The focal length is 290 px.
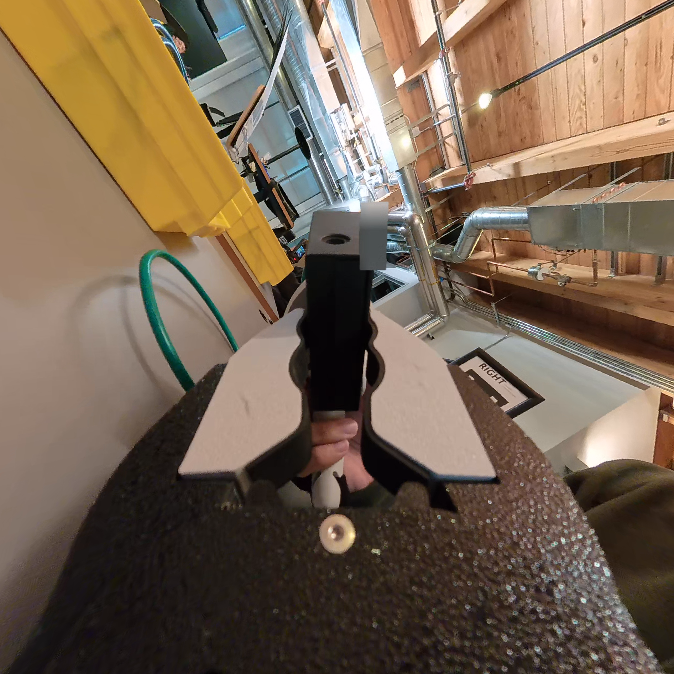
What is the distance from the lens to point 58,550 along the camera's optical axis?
0.082 metres

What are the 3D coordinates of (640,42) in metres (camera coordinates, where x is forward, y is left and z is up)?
(1.795, -1.922, 1.861)

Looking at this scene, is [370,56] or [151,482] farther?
[370,56]

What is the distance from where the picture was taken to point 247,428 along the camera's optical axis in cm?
7.2

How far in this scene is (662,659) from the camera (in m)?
0.183

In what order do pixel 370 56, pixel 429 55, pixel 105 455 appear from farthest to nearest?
pixel 370 56 > pixel 429 55 > pixel 105 455

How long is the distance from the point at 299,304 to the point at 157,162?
22.2 cm

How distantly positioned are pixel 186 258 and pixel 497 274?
12.288 ft

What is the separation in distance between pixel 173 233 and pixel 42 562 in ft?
1.160

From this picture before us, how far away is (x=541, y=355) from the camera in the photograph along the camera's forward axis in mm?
3164

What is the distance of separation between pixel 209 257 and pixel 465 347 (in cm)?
386.9

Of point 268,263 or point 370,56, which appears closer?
point 268,263

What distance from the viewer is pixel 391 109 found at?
10.544 feet

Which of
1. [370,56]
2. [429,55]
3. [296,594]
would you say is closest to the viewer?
[296,594]

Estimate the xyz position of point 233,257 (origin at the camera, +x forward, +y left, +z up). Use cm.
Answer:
(65.5, 23.3, 18.0)

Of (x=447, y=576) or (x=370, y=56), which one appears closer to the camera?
(x=447, y=576)

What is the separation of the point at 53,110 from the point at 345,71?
5250 millimetres

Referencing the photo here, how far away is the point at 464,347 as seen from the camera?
12.494 feet

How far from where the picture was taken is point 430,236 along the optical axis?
163.04 inches

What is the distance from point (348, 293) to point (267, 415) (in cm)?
5.3

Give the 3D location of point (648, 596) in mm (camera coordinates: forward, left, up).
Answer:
(208, -229, -190)

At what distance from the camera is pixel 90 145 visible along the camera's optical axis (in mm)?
258

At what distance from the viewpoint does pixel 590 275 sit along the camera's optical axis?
107.22 inches
